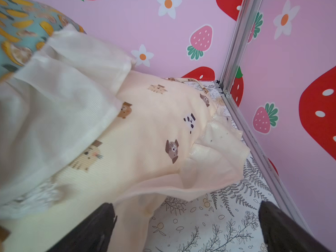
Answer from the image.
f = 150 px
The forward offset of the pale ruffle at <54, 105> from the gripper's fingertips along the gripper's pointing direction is 6 cm.
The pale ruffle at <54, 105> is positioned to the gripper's left.
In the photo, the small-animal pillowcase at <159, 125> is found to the left of the gripper.
